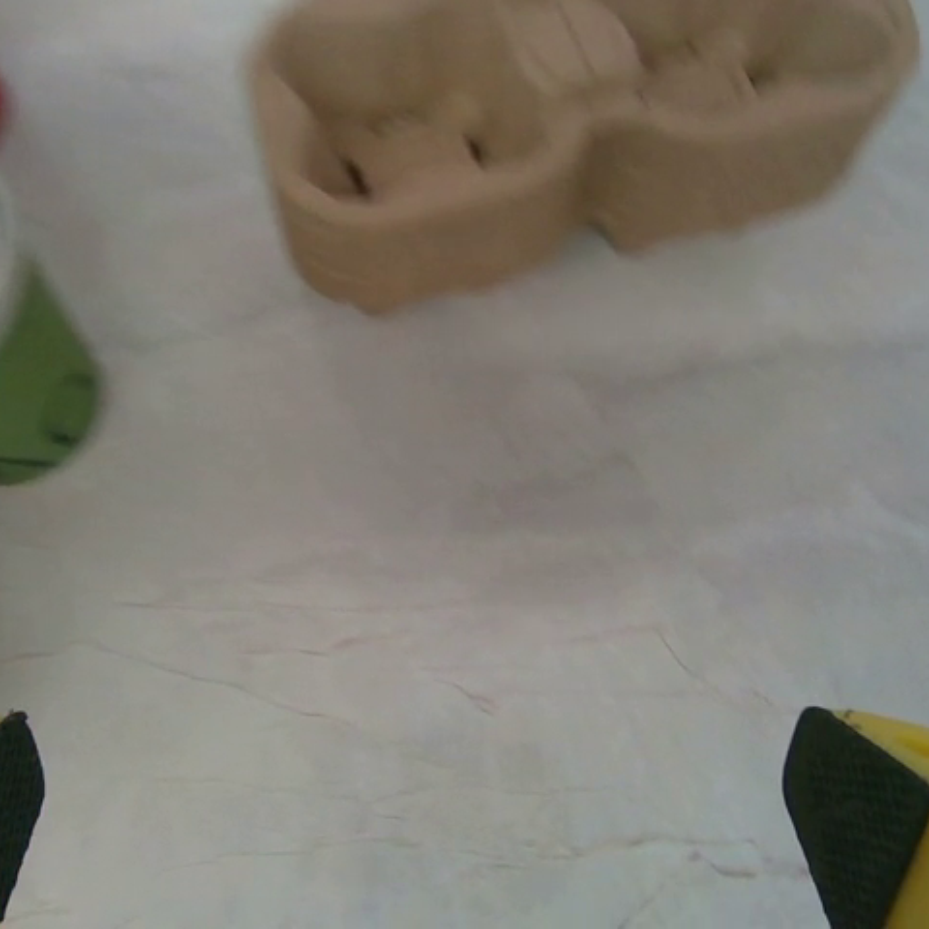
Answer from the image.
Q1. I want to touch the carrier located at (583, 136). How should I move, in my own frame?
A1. 5.3 centimeters right, 6.1 centimeters up, 17.9 centimeters forward

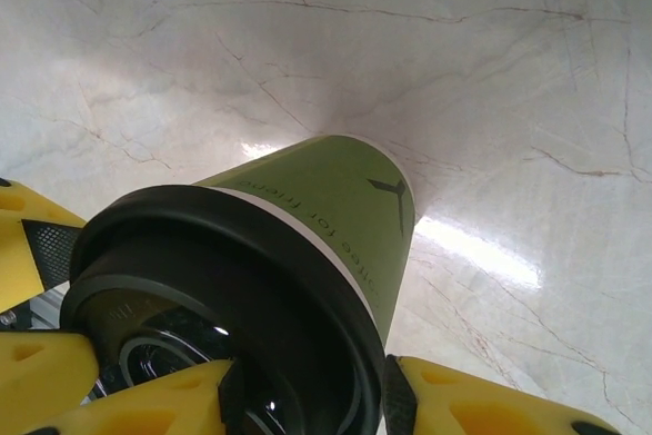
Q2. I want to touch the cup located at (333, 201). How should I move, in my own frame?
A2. 0.6 centimeters right, 2.4 centimeters up, 3.9 centimeters forward

